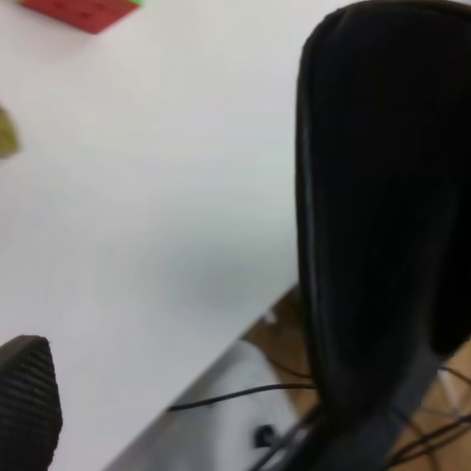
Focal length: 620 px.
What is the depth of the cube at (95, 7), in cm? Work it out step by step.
Physical size ≈ 6.7 cm
Edges: (29, 7), (137, 7)
Size in the image = 137 − 29 = 108 px
Distance from the camera = focal length × physical size / size in the image = 620 × 6.7 / 108 = 38.5 cm
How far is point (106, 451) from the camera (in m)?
0.388
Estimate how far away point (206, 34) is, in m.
0.486
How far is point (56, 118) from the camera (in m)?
0.389
